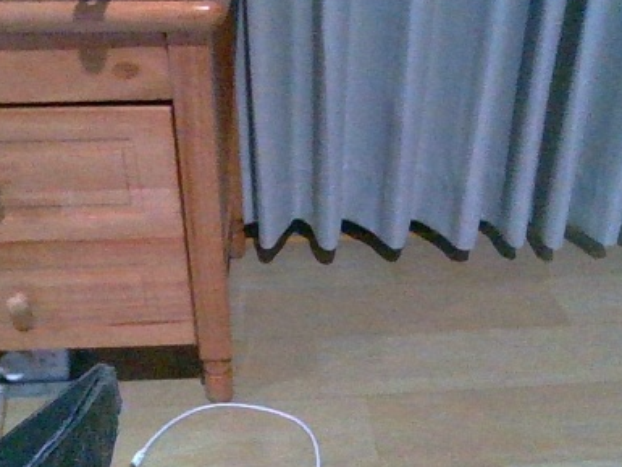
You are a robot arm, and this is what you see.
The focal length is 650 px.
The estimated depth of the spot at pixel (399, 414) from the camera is 85.6 cm.
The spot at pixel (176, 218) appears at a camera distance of 67.8 cm.
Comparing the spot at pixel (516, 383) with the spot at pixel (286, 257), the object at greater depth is the spot at pixel (286, 257).
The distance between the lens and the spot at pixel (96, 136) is 63.1 cm.
